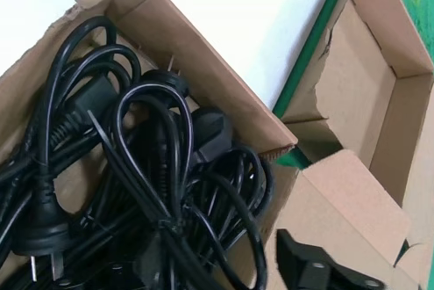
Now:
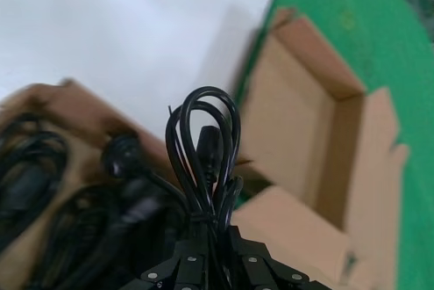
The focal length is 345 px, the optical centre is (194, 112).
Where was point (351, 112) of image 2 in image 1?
[415, 90]
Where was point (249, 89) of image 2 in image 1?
[326, 42]
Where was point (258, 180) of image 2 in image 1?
[329, 142]
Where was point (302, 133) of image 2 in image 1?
[362, 104]
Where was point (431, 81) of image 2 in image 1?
out of view
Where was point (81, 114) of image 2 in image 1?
[158, 32]
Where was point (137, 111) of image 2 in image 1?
hidden
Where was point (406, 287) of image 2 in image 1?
out of view
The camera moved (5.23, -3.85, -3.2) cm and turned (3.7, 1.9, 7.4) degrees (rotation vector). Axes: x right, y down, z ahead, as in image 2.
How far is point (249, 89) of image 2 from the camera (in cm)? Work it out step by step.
Same point in image 1: (326, 42)
Lens distortion: small
With the camera's turn undone = (326, 42) rotated by (-3.7, -1.9, -7.4) degrees = (303, 50)
Disparity in x = 303 - 249 = 54 px
Pixels from centre = 303 - 194 = 109 px
Depth = (focal length * move right - pixels from centre * move ahead) / disparity = (345 * 5.23 - 109 * (-3.2)) / 54 = (1804.35 - (-348.8)) / 54 = 2153.15 / 54 = 39.9 cm
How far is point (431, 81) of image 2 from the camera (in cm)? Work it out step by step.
Same point in image 1: out of view, so can't triangulate
Depth ~ 86.8 cm
